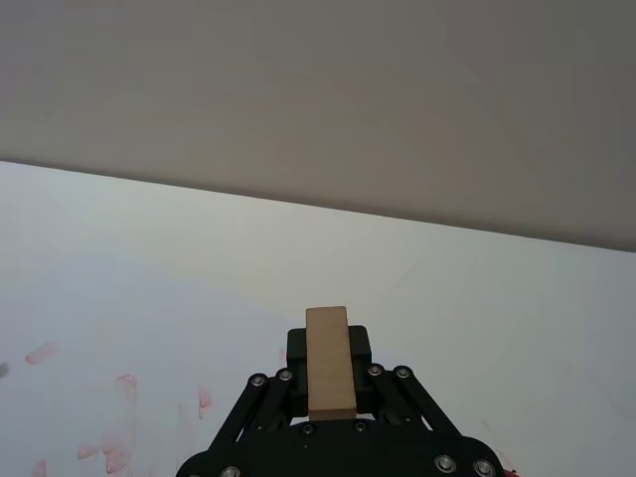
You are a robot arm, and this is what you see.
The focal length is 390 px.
From the lens, the point at <486, 183> is about 31 cm away.
In this image, the depth of the point at <482, 89> is roughly 26 cm.
In this image, the depth of the point at <137, 288> is roughly 30 cm.
